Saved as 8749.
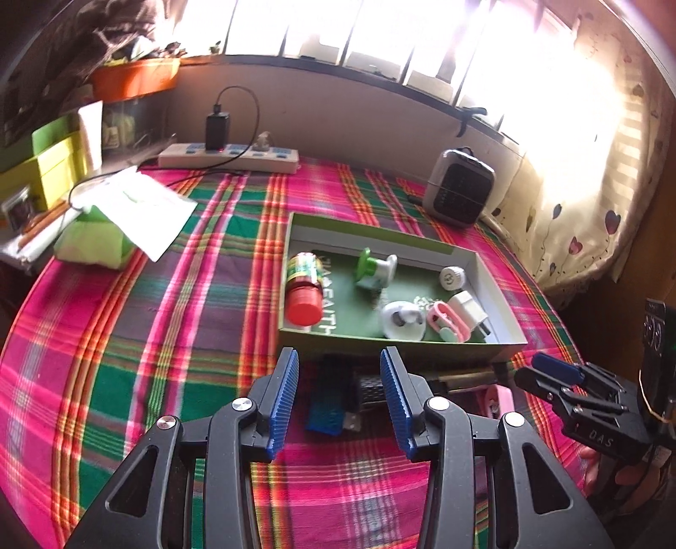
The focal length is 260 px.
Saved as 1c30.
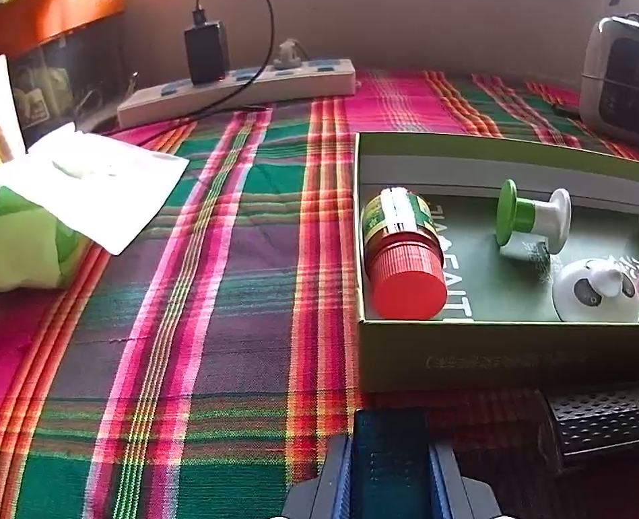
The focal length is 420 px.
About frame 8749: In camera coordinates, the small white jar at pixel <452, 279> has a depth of 11 inches.
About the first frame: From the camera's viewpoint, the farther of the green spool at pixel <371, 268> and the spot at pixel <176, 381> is the green spool at pixel <371, 268>.
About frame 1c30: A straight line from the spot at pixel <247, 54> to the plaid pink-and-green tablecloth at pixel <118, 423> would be 21 inches long.
